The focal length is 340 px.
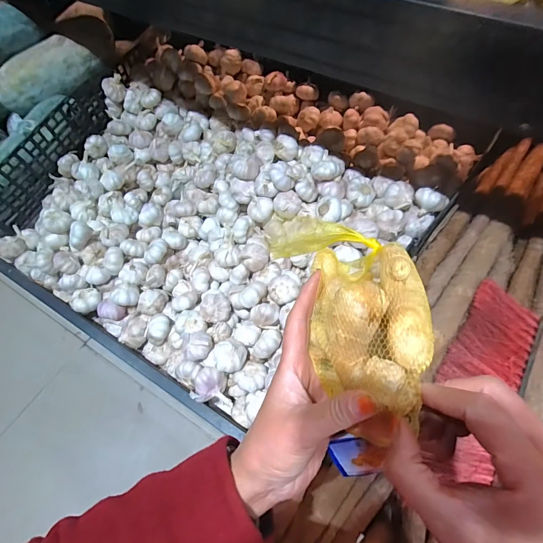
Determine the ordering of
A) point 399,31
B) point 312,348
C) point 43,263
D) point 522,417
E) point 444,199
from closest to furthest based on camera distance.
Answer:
point 522,417 < point 312,348 < point 399,31 < point 444,199 < point 43,263

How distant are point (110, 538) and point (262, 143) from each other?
0.676 metres

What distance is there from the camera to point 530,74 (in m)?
0.329

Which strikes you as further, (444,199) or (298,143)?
(298,143)

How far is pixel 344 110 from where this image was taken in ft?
2.650

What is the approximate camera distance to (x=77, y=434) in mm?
1469

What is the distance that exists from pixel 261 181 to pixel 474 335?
44.9 cm

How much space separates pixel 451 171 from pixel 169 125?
633 mm

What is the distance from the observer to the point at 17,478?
4.411 feet

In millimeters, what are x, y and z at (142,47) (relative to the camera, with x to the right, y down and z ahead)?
(-346, -601, 881)

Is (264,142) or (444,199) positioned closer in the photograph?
(444,199)

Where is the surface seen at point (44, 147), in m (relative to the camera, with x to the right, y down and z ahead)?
(-0.503, -0.276, 0.729)

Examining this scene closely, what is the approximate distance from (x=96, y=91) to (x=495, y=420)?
0.952 meters

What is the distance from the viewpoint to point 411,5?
317 millimetres

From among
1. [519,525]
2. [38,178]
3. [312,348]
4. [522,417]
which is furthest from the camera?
[38,178]

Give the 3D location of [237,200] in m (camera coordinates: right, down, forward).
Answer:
(-0.074, -0.151, 0.717)

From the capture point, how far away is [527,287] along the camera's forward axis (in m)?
0.565

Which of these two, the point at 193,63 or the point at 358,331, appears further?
the point at 193,63

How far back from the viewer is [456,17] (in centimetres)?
30.7

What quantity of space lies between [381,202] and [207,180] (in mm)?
364

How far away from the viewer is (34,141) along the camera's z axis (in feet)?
2.277

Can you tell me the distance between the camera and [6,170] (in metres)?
0.692

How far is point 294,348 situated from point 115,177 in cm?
70.0
